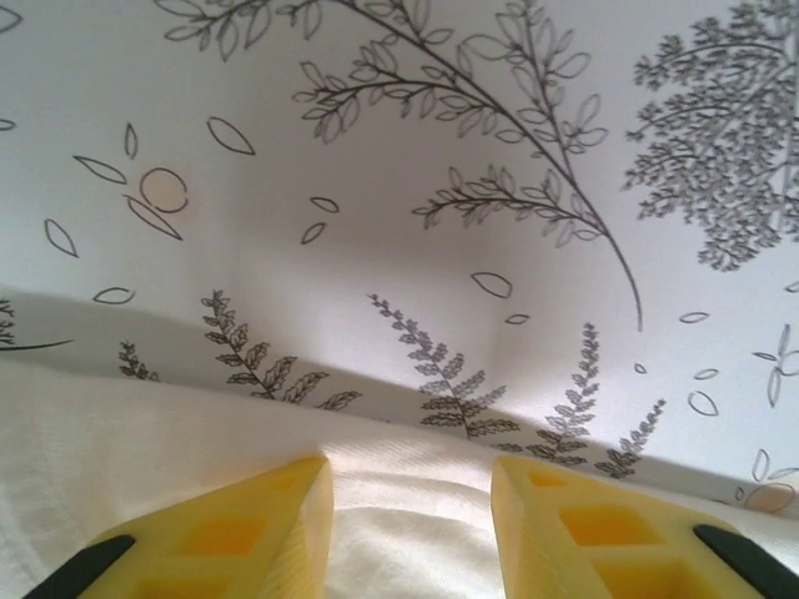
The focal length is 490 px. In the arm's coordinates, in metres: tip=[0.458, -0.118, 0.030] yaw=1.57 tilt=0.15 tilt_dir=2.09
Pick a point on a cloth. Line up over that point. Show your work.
Cloth: pixel (101, 452)
Spot straight below the gripper: (406, 447)
Offset right in the image ≈ -0.061 m
Offset up in the image ≈ 0.005 m
Image right, in the arm's axes = (cos(yaw), sin(yaw)) = (cos(1.57), sin(1.57)) = (0.001, 1.000)
Image up, in the arm's axes = (-sin(yaw), cos(yaw)) = (-1.000, 0.001)
Move = offset right × image right + offset up × image up = -0.061 × (0.001, 1.000) + 0.005 × (-1.000, 0.001) = (-0.005, -0.061) m
New position = tip + move = (0.458, -0.118) + (-0.005, -0.061) = (0.453, -0.179) m
Length of the move = √((-0.005)² + (-0.061)²) = 0.061 m
Lined up already (within 0.02 m)? 0.061 ≥ 0.02, so no
